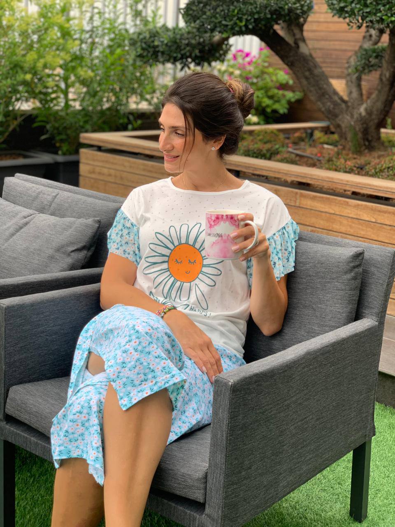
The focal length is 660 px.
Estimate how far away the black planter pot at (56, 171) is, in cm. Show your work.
Endpoints: (31, 153), (79, 157)
Actual size ≈ 36.9 cm
Size in the image = √((79 − 31)² + (157 − 153)²) = 48 px
Depth = focal length × actual size ÷ size in the image = 660 × 36.9 ÷ 48 = 507.4 cm
